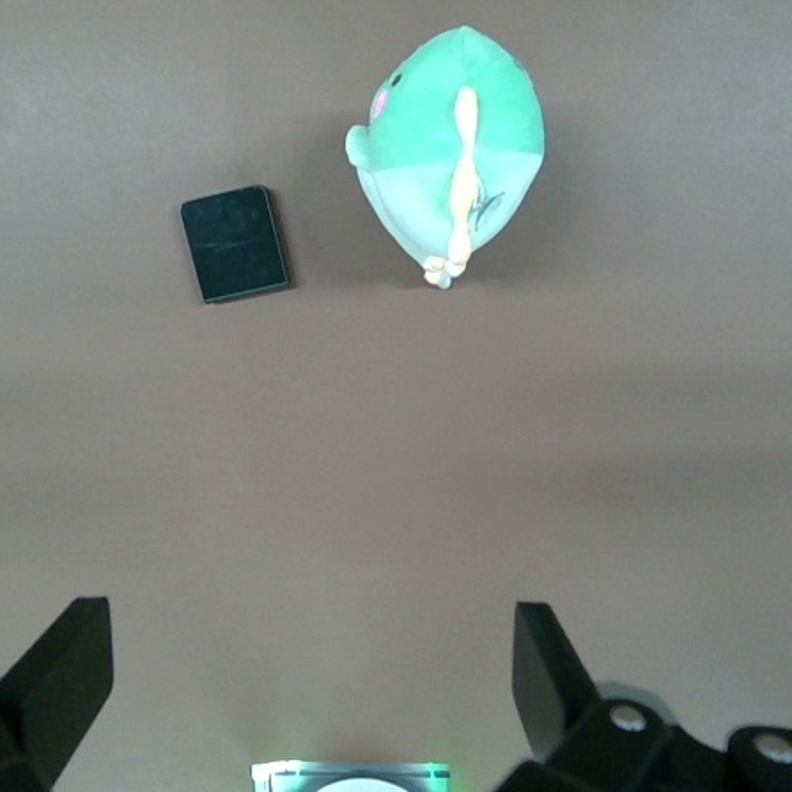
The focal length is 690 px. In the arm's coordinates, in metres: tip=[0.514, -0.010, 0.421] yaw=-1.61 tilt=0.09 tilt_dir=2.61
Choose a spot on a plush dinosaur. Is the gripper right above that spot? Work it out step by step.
Plush dinosaur: at (449, 153)
Where the gripper would land: (367, 343)
Error right in the image ~ 0.050 m
Error up in the image ~ 0.133 m
Image right, in the arm's axes = (cos(yaw), sin(yaw)) = (cos(-1.61), sin(-1.61)) = (-0.039, -0.999)
Image up, in the arm's axes = (-sin(yaw), cos(yaw)) = (0.999, -0.039)
Move = error right * image right + error up * image up = 0.050 * (-0.039, -0.999) + 0.133 * (0.999, -0.039) = (0.131, -0.055) m
Goal = tip + move = (0.514, -0.010) + (0.131, -0.055) = (0.645, -0.065) m
Distance to move = sqrt(0.131**2 + (-0.055)**2) = 0.142 m
Lined up (within 0.02 m)? 0.142 >= 0.02, so no
